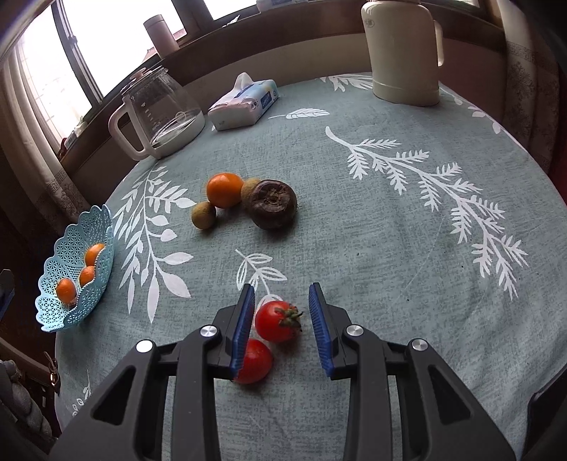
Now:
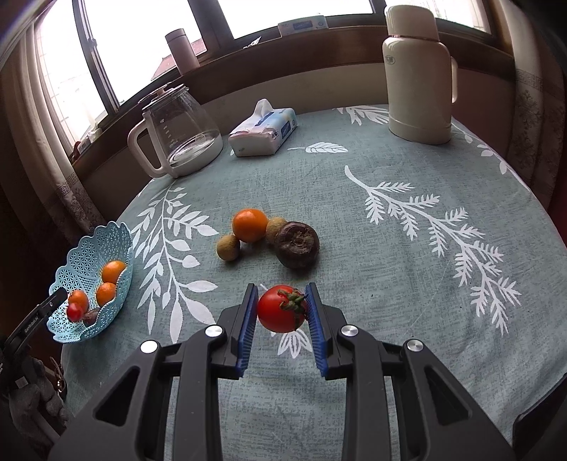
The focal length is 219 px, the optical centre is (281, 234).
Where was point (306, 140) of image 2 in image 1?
[287, 108]
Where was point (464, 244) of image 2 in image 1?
[459, 198]
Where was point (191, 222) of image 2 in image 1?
[170, 197]
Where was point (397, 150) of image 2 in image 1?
[381, 110]
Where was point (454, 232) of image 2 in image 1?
[448, 187]
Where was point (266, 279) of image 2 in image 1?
[241, 243]
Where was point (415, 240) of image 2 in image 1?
[404, 194]
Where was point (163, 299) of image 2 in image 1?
[142, 276]
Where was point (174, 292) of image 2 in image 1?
[152, 267]
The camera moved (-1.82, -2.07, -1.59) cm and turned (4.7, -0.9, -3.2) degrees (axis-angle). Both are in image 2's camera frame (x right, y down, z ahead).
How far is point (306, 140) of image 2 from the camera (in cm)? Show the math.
Same point in image 1: (287, 108)
Lens distortion: too large to triangulate
Estimated depth: about 38.1 cm
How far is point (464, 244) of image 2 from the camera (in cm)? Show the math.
Same point in image 1: (459, 198)
Lens distortion: too large to triangulate
Estimated depth: about 15.9 cm
